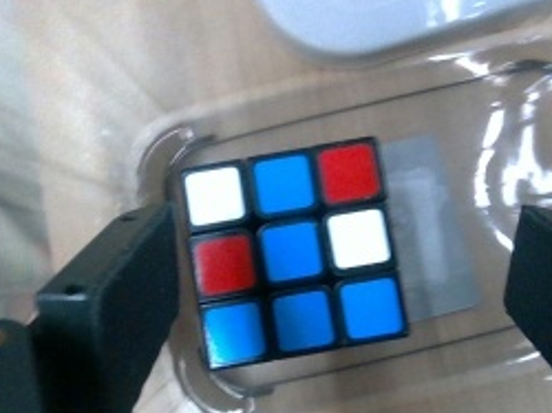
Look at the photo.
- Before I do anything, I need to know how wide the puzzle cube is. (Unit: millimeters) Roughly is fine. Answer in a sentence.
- From the image, the width of the puzzle cube is estimated at 55 mm.
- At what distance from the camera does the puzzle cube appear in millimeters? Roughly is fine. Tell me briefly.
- The puzzle cube sits 132 mm from the camera.
